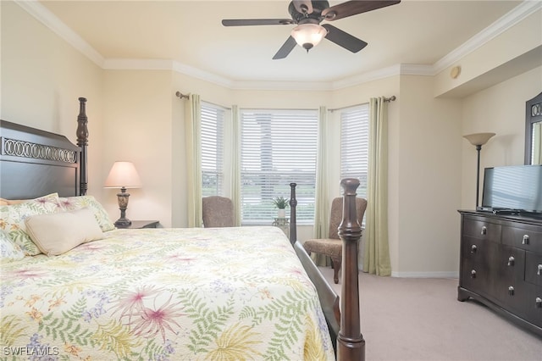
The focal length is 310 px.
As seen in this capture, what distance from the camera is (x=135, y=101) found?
3.93m

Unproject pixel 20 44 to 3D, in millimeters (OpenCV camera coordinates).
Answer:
(-2068, -1123, 2564)

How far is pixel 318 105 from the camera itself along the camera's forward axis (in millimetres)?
4785

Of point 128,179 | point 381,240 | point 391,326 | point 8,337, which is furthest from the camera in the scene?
point 381,240

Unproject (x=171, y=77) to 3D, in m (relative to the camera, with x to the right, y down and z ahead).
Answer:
(-1.27, -1.31, 3.96)

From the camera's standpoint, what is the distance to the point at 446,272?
4.12 m

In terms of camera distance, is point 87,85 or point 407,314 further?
point 87,85

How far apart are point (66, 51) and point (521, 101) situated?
15.4 feet

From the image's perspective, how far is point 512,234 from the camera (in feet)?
8.65

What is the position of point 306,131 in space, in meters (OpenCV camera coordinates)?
(0.56, -0.76, 4.86)

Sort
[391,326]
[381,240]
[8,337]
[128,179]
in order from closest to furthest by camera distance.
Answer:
1. [8,337]
2. [391,326]
3. [128,179]
4. [381,240]

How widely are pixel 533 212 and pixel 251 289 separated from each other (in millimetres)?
2691

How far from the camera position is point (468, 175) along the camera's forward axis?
13.2ft

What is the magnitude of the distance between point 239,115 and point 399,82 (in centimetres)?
229

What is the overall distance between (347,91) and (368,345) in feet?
11.4

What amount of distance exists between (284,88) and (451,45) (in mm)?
2224

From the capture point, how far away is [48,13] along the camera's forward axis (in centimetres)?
282

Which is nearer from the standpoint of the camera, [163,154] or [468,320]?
[468,320]

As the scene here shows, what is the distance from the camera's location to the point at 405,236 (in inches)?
162

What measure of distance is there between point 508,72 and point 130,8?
12.2ft

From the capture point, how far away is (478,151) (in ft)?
11.5

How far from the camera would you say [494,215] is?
9.32 ft

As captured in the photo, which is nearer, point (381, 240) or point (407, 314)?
point (407, 314)
